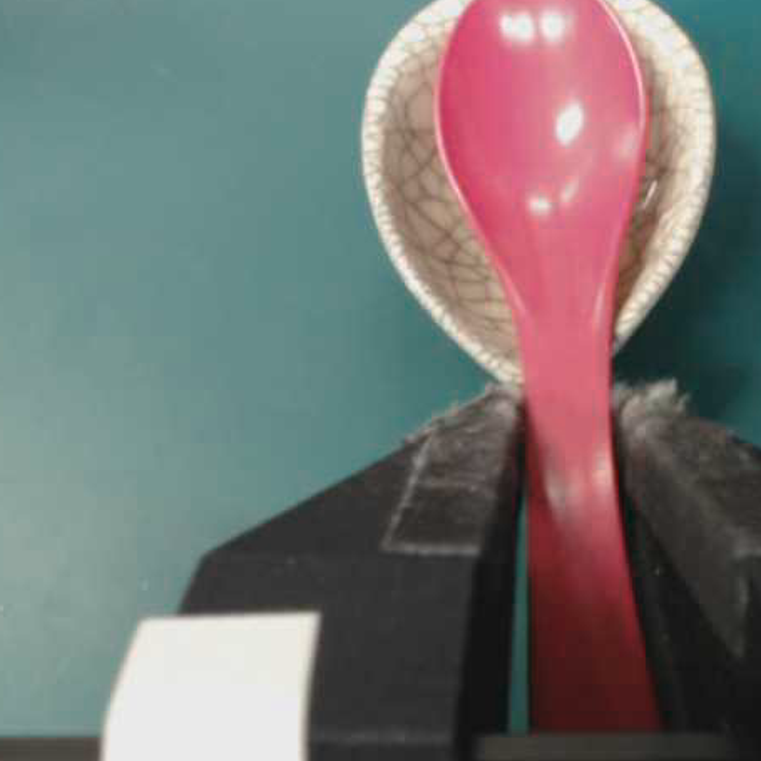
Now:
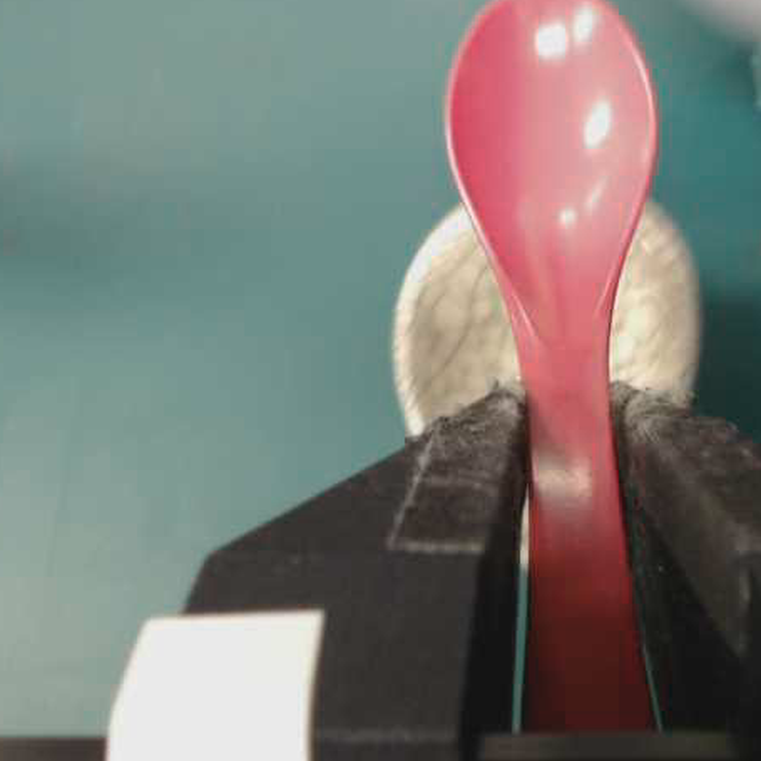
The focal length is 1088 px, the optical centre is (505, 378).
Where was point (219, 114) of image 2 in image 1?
out of view
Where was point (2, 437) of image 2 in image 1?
out of view
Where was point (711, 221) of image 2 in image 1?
[717, 50]
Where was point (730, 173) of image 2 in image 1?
out of view
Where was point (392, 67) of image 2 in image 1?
out of view
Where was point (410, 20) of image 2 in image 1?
out of view
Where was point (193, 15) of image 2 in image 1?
out of view
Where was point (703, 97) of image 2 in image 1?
out of view
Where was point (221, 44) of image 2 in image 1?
out of view
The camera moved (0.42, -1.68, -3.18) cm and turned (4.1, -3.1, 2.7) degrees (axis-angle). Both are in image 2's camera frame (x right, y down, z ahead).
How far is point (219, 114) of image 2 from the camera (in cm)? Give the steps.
In image 1: out of view, so can't triangulate
Estimated depth ≈ 30.9 cm
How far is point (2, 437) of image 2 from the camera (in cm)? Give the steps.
In image 1: out of view, so can't triangulate
Estimated depth ≈ 26.0 cm
